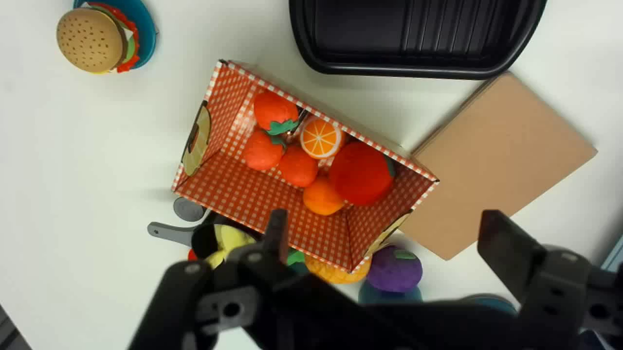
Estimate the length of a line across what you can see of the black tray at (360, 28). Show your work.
True span ≈ 25.1 cm
Opposite edges: (294, 40), (530, 40)
Apparent span = 530 - 294 = 236 px
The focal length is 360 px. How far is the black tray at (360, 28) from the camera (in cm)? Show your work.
Distance from the camera = focal length × true span / apparent span = 360 × 25.1 / 236 = 38.3 cm
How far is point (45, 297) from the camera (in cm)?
73.4
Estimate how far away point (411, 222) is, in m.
0.530
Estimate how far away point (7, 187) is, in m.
0.581
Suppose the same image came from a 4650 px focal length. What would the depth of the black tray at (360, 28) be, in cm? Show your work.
Distance from the camera = focal length × true span / apparent span = 4650 × 25.1 / 236 = 494.6 cm
